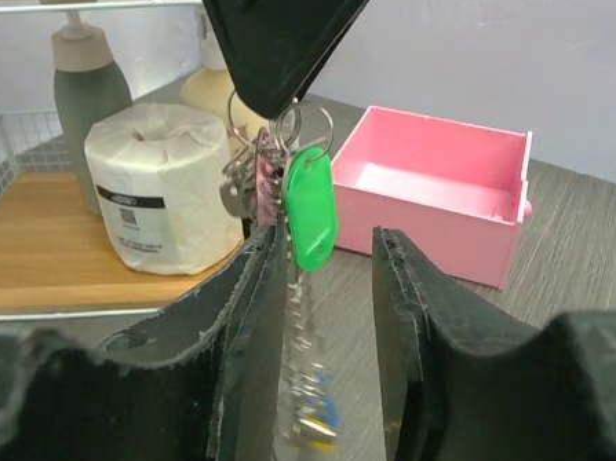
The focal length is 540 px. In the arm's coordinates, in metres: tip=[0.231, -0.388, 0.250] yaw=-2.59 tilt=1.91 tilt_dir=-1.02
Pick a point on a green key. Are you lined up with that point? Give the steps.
Green key: pixel (309, 193)
Going straight down, the gripper lands at: (333, 241)
Error right in the image: about -0.007 m
Error up in the image: about 0.014 m
Image right, in the arm's axes = (cos(yaw), sin(yaw)) = (cos(-2.59), sin(-2.59)) = (-0.852, -0.524)
Image up, in the arm's axes = (-sin(yaw), cos(yaw)) = (0.524, -0.852)
Move = error right * image right + error up * image up = -0.007 * (-0.852, -0.524) + 0.014 * (0.524, -0.852) = (0.013, -0.008) m
New position = tip + move = (0.231, -0.388) + (0.013, -0.008) = (0.244, -0.396) m
Length of the move = sqrt(0.013^2 + (-0.008)^2) = 0.015 m
Lined up (within 0.02 m)? 0.015 < 0.02, so yes
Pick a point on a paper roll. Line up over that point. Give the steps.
Paper roll: pixel (156, 157)
Going straight down, the gripper lands at: (333, 241)
Error right in the image: about -0.130 m
Error up in the image: about 0.221 m
Image right, in the arm's axes = (cos(yaw), sin(yaw)) = (cos(-2.59), sin(-2.59)) = (-0.852, -0.524)
Image up, in the arm's axes = (-sin(yaw), cos(yaw)) = (0.524, -0.852)
Move = error right * image right + error up * image up = -0.130 * (-0.852, -0.524) + 0.221 * (0.524, -0.852) = (0.227, -0.120) m
New position = tip + move = (0.231, -0.388) + (0.227, -0.120) = (0.458, -0.508) m
Length of the move = sqrt(0.227^2 + (-0.120)^2) = 0.257 m
Lined up before moving (within 0.02 m)? 0.257 >= 0.02, so no
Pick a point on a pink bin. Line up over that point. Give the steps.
Pink bin: pixel (444, 182)
Going straight down, the gripper lands at: (333, 241)
Error right in the image: about 0.114 m
Error up in the image: about 0.372 m
Image right, in the arm's axes = (cos(yaw), sin(yaw)) = (cos(-2.59), sin(-2.59)) = (-0.852, -0.524)
Image up, in the arm's axes = (-sin(yaw), cos(yaw)) = (0.524, -0.852)
Move = error right * image right + error up * image up = 0.114 * (-0.852, -0.524) + 0.372 * (0.524, -0.852) = (0.098, -0.377) m
New position = tip + move = (0.231, -0.388) + (0.098, -0.377) = (0.329, -0.765) m
Length of the move = sqrt(0.098^2 + (-0.377)^2) = 0.390 m
Lined up before moving (within 0.02 m)? 0.390 >= 0.02, so no
